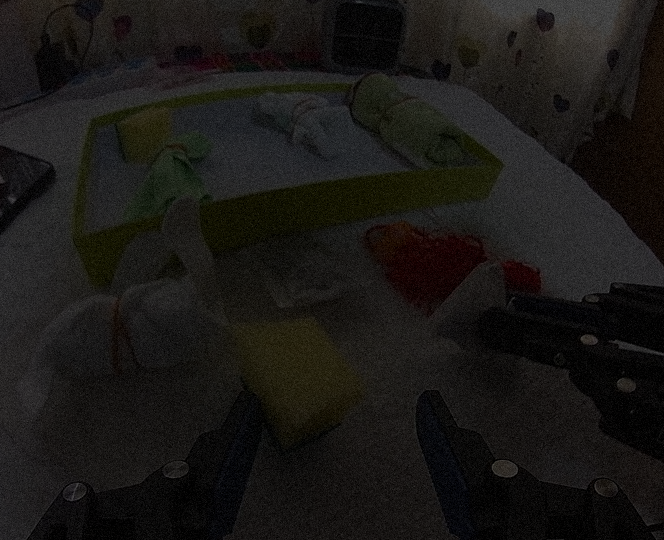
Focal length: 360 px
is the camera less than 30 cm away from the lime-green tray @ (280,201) yes
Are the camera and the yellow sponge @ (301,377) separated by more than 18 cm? no
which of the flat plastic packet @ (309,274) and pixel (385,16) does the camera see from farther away pixel (385,16)
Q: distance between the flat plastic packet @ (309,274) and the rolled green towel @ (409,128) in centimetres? 15.3 cm
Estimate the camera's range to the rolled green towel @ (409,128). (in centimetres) 24.9 cm
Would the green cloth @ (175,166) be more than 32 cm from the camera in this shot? no
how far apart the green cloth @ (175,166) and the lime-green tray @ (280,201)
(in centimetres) 7.5 cm
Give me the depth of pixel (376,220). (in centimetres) 21.9 cm
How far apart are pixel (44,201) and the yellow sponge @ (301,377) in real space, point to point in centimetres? 23.1 cm
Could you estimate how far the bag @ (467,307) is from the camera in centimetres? 14.2 cm
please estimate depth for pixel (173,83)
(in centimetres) 34.4 cm
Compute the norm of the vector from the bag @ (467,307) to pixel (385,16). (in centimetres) 45.2 cm
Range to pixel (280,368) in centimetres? 11.2 cm
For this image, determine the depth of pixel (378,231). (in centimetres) 21.1 cm
